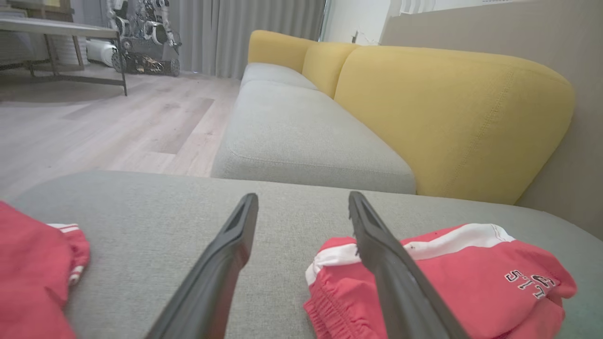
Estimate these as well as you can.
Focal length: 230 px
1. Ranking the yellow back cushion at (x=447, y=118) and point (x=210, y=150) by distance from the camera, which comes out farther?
Point (x=210, y=150).
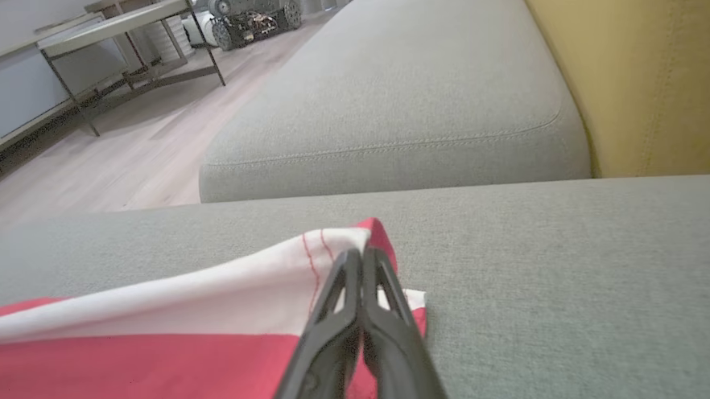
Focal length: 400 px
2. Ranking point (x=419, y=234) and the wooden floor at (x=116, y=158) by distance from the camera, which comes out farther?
The wooden floor at (x=116, y=158).
